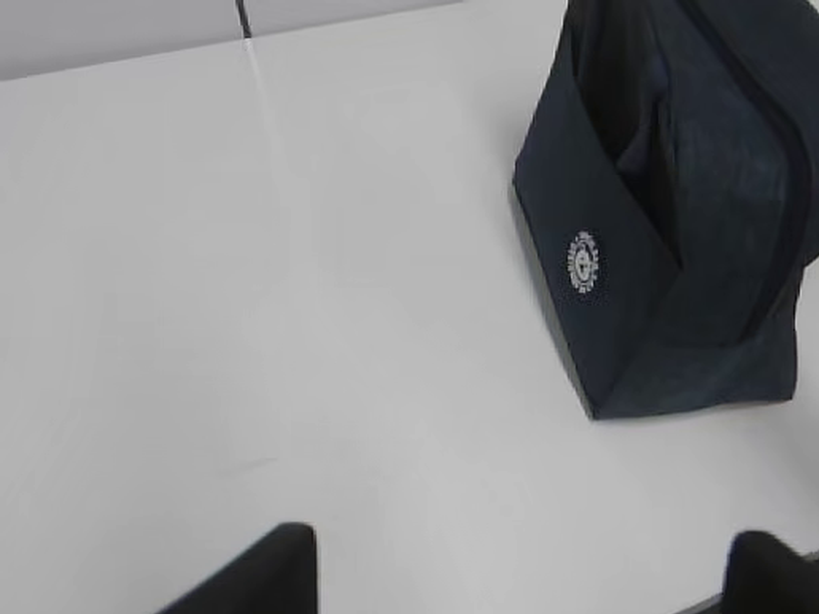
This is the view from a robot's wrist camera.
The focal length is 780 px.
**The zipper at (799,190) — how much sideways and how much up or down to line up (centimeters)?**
The move is 11.8 cm to the right and 1.9 cm up.

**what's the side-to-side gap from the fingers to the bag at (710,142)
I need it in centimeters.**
8.2 cm to the right, more or less.

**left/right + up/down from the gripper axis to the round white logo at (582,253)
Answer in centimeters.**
The sideways and vertical offset from the gripper's axis to the round white logo at (582,253) is 3.7 cm to the right and 3.0 cm down.

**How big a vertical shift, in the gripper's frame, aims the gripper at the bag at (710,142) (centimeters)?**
Jog 3.8 cm up.

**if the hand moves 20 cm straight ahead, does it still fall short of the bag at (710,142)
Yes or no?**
yes

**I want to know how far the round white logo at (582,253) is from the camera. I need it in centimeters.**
I'd say 43.4 cm.

